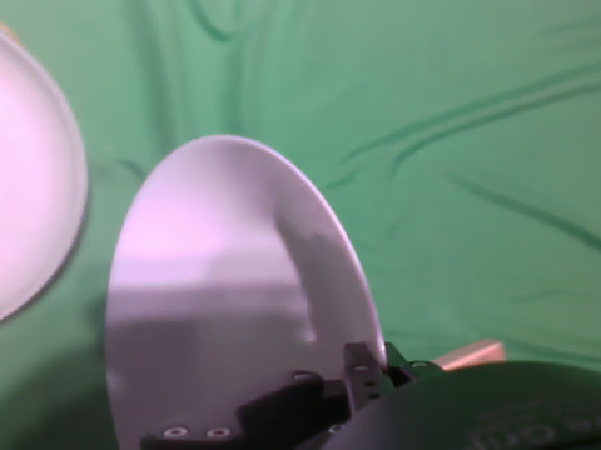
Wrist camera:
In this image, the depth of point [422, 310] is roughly 494 mm.
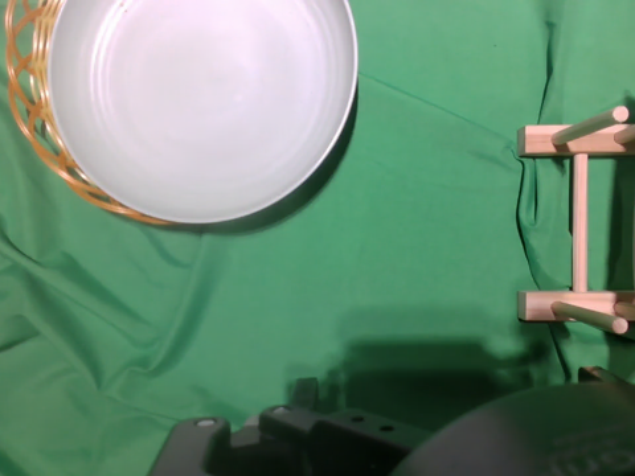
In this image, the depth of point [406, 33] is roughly 416 mm.
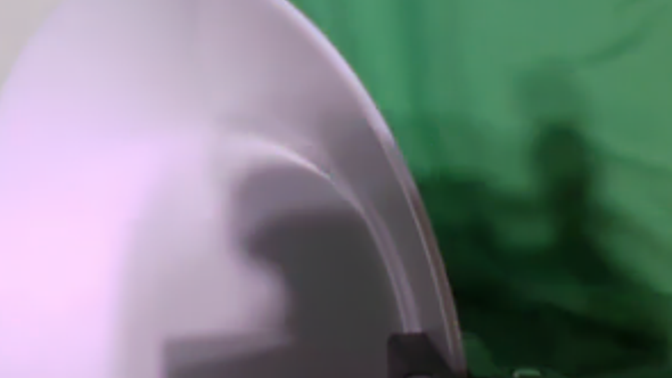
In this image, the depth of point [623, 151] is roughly 465 mm.
